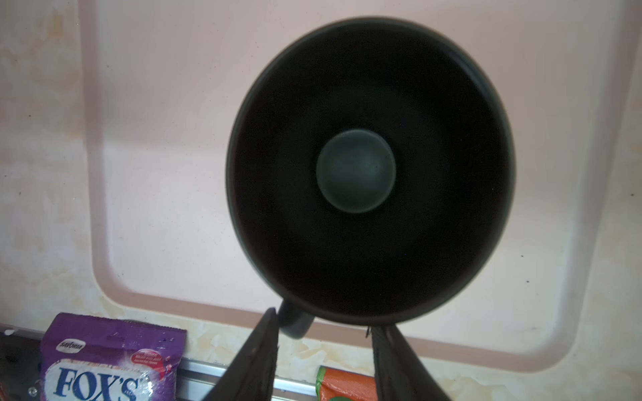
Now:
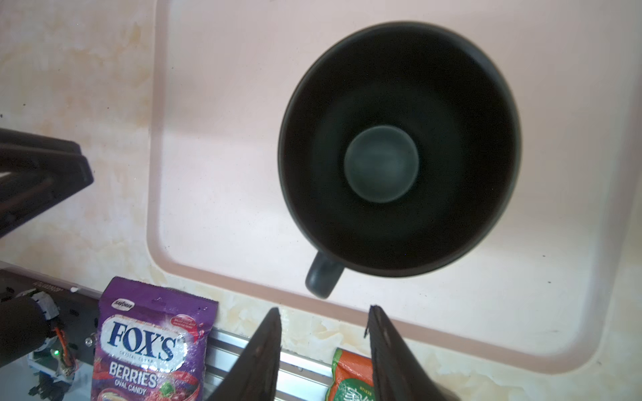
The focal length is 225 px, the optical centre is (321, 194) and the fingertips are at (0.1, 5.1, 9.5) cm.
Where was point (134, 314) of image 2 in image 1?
[85, 356]
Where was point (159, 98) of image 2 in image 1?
[93, 103]
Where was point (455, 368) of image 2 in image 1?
[440, 373]
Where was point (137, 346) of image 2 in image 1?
[91, 393]
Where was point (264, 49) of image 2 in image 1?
[216, 43]
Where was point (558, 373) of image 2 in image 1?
[538, 370]
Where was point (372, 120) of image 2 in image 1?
[345, 124]
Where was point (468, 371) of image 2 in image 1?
[454, 375]
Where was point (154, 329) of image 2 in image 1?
[111, 371]
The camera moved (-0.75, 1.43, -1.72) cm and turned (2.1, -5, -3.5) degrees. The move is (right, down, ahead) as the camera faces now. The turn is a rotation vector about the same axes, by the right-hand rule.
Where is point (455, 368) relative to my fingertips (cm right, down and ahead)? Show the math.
In image 1: (440, 373)
Lens distortion: small
Without the rotation = (440, 373) rotated by (-2.1, 5, 3.5) degrees = (458, 405)
Disparity in y = 405 - 368 = 37 px
Pixels from centre = 405 - 194 = 211 px
Depth = (focal length · move down - pixels from centre · move ahead) / disparity = (225 · 1.43 - 211 · (-1.72)) / 37 = (321.75 - (-362.92)) / 37 = 684.67 / 37 = 18.5 cm
Right of the camera ≈ 11.0 cm
Down from the camera ≈ 13.4 cm
From the fingertips = (right, down, depth) - fingertips = (11.0, 13.4, 18.5) - (0.1, 5.1, 9.5) = (10.9, 8.3, 9.0) cm
Between the fingers? no
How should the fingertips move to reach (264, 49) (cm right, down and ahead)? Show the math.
In image 1: (216, 43)
Lens distortion: small
Without the rotation = (216, 43) rotated by (-2.1, 5, 3.5) degrees = (250, 54)
Disparity in x = 250 - 264 = -14 px
Pixels from centre = 250 - 321 = -71 px
Depth = (focal length · move right - pixels from centre · move ahead) / disparity = (225 · (-0.75) - (-71) · (-1.72)) / (-14) = (-168.75 - 122.12) / (-14) = -290.87 / (-14) = 20.8 cm
Right of the camera ≈ -5.3 cm
Down from the camera ≈ -12.5 cm
From the fingertips = (right, down, depth) - fingertips = (-5.3, -12.5, 20.8) - (0.1, 5.1, 9.5) = (-5.4, -17.6, 11.3) cm
Between the fingers? no
